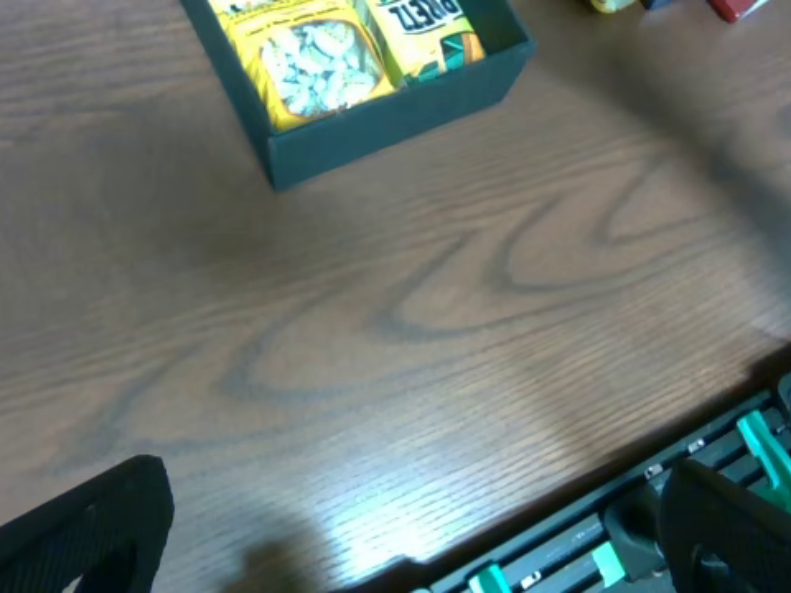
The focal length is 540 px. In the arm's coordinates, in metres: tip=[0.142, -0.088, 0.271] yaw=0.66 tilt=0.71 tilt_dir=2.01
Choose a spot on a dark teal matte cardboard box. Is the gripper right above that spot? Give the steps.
Dark teal matte cardboard box: pixel (299, 154)
Spot straight below the gripper: (330, 440)
Gap right in the picture: about -0.032 m
Gap up in the picture: about 0.187 m
Picture right, in the arm's axes = (cos(yaw), sin(yaw)) = (cos(0.66), sin(0.66)) = (0.790, 0.613)
Picture up, in the arm's axes = (-sin(yaw), cos(yaw)) = (-0.613, 0.790)
Move = gap right * picture right + gap up * picture up = -0.032 * (0.790, 0.613) + 0.187 * (-0.613, 0.790) = (-0.140, 0.128) m
New position = tip + move = (0.142, -0.088) + (-0.140, 0.128) = (0.002, 0.040) m
Length of the move = sqrt((-0.140)^2 + 0.128^2) = 0.190 m
Lined up (within 0.02 m)? 0.190 >= 0.02, so no
